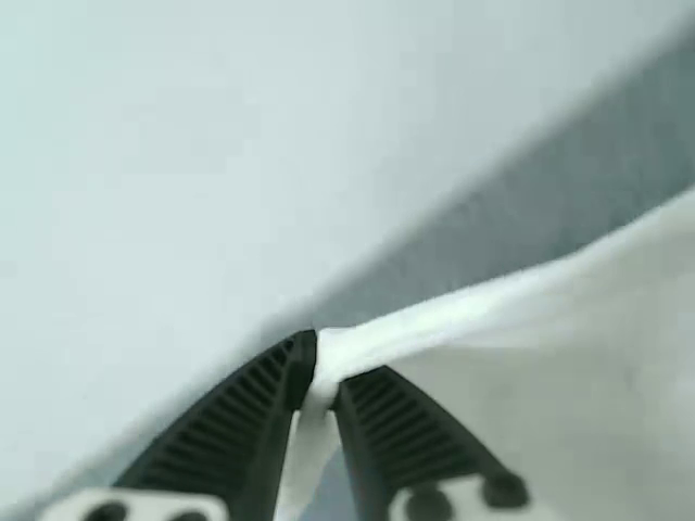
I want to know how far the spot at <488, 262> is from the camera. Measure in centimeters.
35.9 centimeters.
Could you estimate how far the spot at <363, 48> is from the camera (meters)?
0.301 meters.
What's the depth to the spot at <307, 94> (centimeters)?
30.9 centimeters.
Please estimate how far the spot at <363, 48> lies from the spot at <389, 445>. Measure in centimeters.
26.6 centimeters.
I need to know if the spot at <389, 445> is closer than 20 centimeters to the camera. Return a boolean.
True
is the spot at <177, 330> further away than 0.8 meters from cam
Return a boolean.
False
